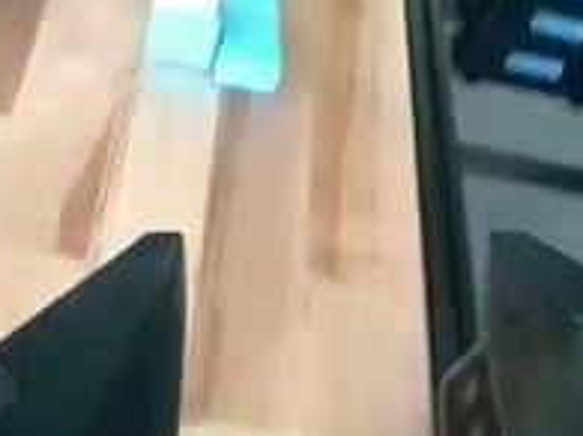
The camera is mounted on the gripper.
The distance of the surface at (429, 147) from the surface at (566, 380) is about 15.0 in.
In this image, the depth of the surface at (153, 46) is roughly 17.5 in.
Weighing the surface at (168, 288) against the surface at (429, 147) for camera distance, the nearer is the surface at (168, 288).
